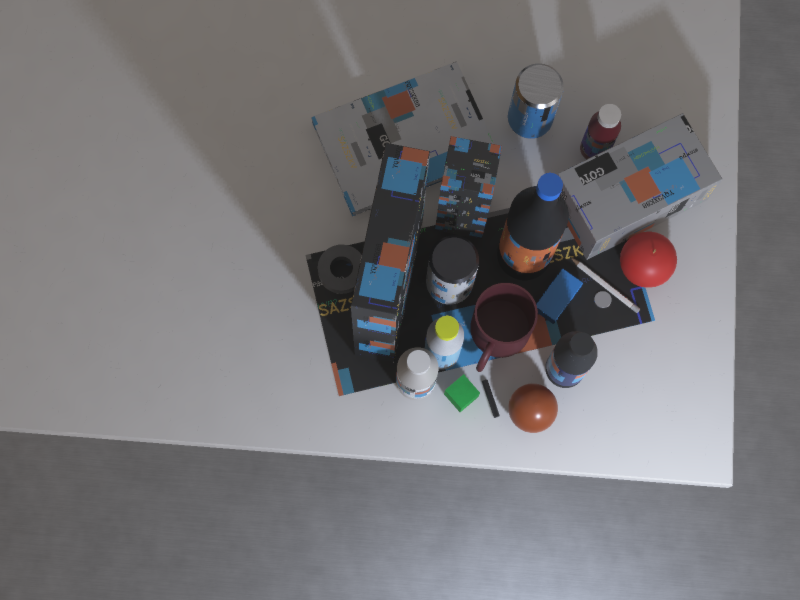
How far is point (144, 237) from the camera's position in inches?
74.71

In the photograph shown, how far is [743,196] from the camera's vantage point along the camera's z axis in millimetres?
2685

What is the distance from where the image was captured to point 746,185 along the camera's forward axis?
8.827 feet

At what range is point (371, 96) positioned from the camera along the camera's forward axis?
6.348 feet

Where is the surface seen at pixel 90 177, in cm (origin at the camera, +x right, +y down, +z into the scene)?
(-44.1, -17.4, 191.8)

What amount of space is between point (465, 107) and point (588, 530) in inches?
37.57

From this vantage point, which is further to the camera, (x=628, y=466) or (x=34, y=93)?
(x=34, y=93)

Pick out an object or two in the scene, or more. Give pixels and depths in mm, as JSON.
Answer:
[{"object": "mug", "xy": [502, 321], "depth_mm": 1871}, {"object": "block", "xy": [461, 393], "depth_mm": 1816}]

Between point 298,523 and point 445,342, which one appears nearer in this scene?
point 445,342

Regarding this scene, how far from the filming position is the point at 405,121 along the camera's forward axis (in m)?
1.926

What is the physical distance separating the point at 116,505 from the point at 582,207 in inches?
45.67

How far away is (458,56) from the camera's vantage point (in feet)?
6.470

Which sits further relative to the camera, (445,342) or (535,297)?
(535,297)

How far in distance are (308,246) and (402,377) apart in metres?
0.263

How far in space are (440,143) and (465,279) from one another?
9.88 inches

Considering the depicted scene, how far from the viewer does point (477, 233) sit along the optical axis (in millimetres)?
1881

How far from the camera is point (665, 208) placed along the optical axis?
1.829 m

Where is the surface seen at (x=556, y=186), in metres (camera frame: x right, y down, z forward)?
(0.187, -0.135, 1.607)
